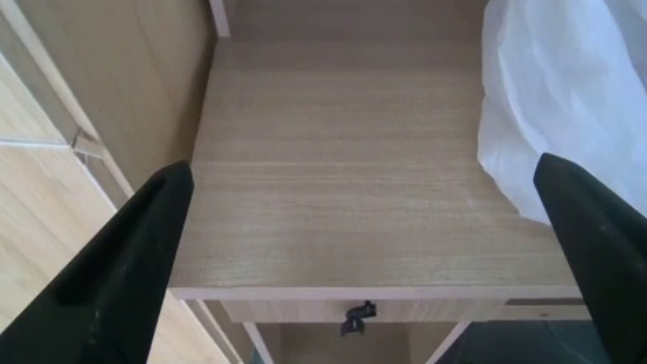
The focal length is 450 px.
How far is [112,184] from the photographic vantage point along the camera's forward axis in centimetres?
38.3

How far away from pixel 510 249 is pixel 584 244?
1.033ft

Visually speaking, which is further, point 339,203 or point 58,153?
point 339,203

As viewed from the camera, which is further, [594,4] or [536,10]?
[536,10]

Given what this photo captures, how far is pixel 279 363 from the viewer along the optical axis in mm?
852

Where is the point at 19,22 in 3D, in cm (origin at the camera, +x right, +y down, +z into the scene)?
(-17.2, -9.1, 25.8)

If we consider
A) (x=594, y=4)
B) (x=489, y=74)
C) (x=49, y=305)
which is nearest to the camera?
(x=49, y=305)

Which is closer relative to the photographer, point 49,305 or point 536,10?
point 49,305

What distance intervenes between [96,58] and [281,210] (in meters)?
0.194

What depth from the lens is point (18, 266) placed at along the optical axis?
1.748 feet

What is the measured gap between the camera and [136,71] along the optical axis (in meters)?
0.394

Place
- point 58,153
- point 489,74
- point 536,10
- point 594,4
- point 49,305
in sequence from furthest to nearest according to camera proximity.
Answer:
1. point 489,74
2. point 536,10
3. point 594,4
4. point 58,153
5. point 49,305

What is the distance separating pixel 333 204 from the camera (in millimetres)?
425

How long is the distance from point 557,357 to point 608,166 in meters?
0.845

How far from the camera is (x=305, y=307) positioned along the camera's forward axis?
45.0cm

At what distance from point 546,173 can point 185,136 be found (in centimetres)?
44.6

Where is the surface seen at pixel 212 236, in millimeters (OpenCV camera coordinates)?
(-99, 49, 406)

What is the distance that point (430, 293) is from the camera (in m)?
0.388

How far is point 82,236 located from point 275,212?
0.648 feet

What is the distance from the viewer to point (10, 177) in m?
0.367

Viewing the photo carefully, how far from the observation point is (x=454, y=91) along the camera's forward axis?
51.6 centimetres

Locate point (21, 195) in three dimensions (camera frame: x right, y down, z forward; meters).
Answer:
(-0.261, 0.011, 0.389)

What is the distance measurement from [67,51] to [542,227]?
405 mm
